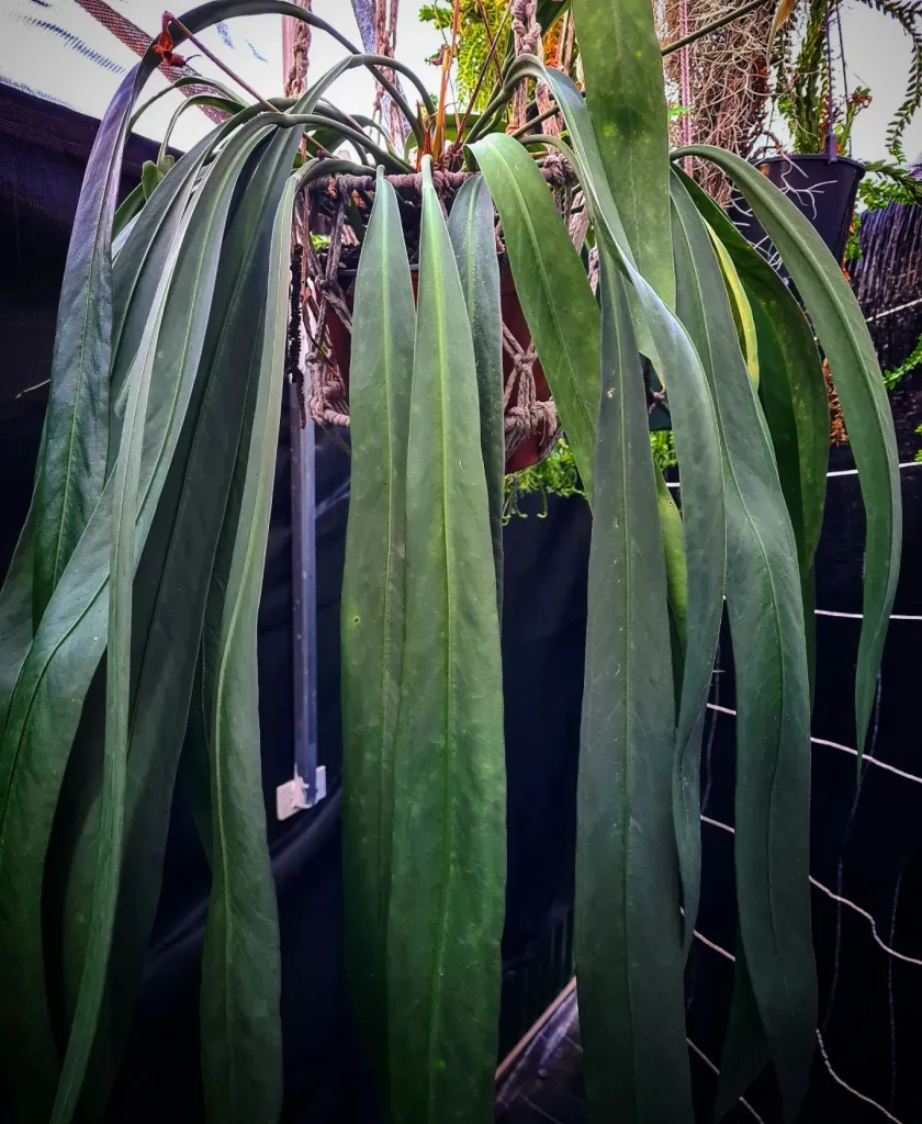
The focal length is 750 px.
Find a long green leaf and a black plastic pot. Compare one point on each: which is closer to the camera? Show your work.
Long green leaf: at (374, 599), depth ≈ 56.3 cm
Black plastic pot: at (809, 197), depth ≈ 98.6 cm
Comparison: 56.3 < 98.6
Closer to the camera: long green leaf
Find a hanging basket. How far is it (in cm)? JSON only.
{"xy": [339, 298], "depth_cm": 71.2}
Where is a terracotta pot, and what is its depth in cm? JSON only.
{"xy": [509, 321], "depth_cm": 75.1}
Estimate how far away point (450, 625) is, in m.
0.522
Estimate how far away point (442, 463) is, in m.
0.542
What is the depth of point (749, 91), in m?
1.158
